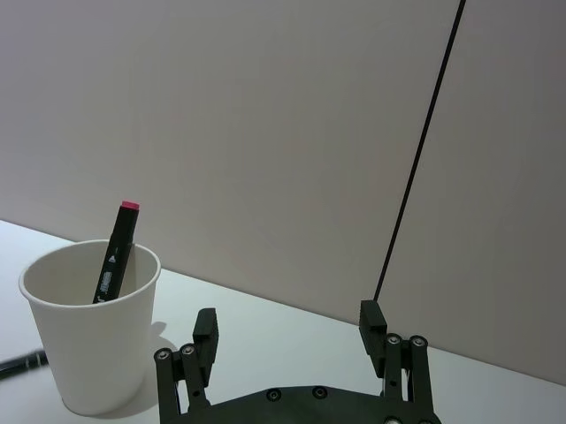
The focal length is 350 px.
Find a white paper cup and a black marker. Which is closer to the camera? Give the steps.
White paper cup: at (88, 354), depth ≈ 24.3 cm
Black marker: at (114, 258), depth ≈ 27.6 cm
Comparison: 24.3 < 27.6
Closer: white paper cup
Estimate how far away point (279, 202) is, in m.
0.386
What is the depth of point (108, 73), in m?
0.390
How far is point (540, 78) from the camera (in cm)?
27.6
